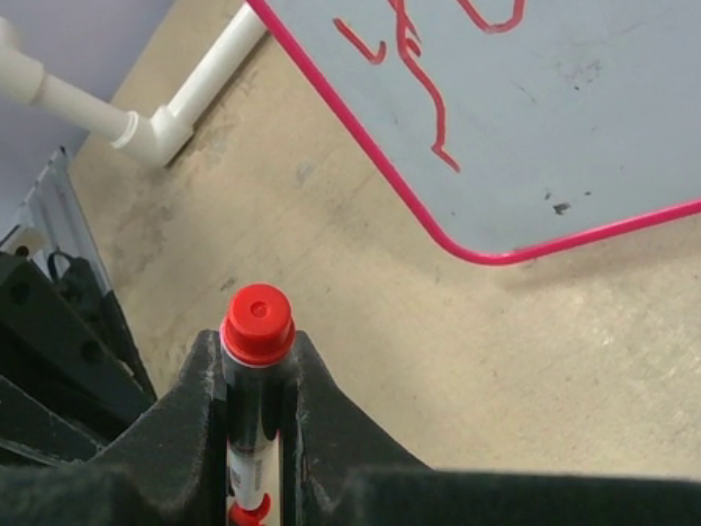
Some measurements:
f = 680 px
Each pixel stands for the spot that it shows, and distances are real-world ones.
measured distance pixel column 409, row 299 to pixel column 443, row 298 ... 1.9 cm.
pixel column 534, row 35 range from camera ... 22.3 cm.
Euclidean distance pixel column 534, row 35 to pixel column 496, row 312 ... 12.7 cm.
